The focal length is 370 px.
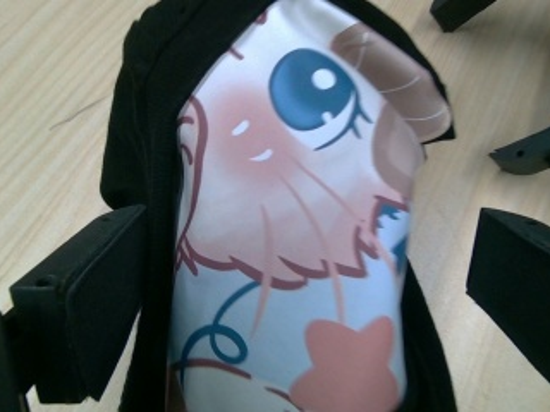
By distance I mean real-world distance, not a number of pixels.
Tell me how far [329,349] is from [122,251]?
0.051 m

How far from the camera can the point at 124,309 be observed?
8.0 cm

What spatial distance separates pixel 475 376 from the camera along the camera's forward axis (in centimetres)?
14.2

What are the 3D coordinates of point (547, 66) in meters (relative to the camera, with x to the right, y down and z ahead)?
(0.150, -0.077, 0.202)

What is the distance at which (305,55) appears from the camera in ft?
0.332

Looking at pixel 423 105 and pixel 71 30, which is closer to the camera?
pixel 423 105

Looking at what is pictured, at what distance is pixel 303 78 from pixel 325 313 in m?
0.060

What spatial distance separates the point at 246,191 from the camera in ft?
0.292

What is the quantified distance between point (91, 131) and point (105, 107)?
15mm

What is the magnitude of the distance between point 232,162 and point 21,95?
17.7 centimetres

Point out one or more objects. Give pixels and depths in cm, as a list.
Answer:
- cartoon-print black pouch [293,213]: 9.1 cm

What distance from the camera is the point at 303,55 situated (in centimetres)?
10.1

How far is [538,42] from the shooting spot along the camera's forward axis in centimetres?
20.9

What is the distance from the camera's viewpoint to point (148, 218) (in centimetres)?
9.2

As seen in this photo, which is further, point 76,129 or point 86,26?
point 86,26

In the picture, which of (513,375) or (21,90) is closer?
(513,375)

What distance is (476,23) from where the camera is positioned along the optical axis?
0.217m

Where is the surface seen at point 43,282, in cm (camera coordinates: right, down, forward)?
(-3.9, 1.3, 6.3)
